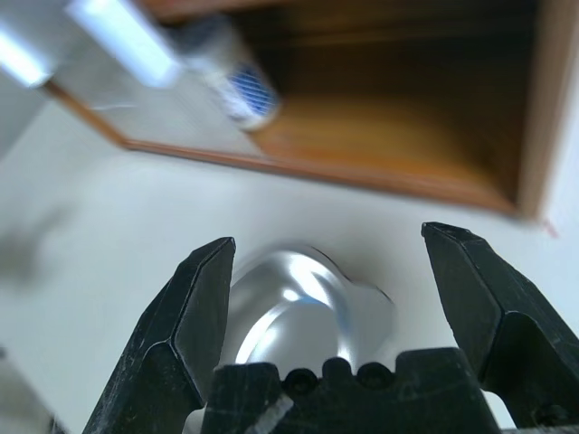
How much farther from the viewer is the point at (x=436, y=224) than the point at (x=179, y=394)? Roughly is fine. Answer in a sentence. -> The gap is 33mm.
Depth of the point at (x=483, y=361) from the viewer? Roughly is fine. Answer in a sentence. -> I'd estimate 72mm.
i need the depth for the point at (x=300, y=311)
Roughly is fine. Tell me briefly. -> Depth: 235mm.
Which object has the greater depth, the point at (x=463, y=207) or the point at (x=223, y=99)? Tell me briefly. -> Looks like the point at (x=223, y=99).
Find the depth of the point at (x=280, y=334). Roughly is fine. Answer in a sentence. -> It's 233mm away.
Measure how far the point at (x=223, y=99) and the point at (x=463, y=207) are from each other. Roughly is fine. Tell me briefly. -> Approximately 187mm.
